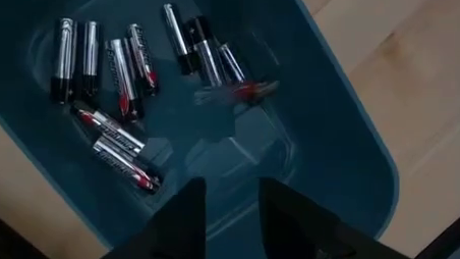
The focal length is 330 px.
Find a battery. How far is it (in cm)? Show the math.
Pixel: (148, 76)
Opposite edges: (131, 25), (153, 95)
Apparent size = sqrt((153 - 131)**2 + (95 - 25)**2) = 73 px
Actual size ~ 4.3 cm
Distance from the camera = focal length * actual size / apparent size = 330 * 4.3 / 73 = 19.4 cm
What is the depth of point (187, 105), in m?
0.216
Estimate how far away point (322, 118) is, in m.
0.179
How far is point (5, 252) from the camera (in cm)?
19.8
